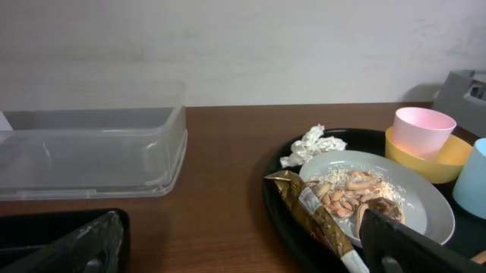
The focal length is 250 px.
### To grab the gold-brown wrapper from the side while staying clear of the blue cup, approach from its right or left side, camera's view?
left

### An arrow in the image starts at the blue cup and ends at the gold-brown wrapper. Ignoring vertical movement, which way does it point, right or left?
left

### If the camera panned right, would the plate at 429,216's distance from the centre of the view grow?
no

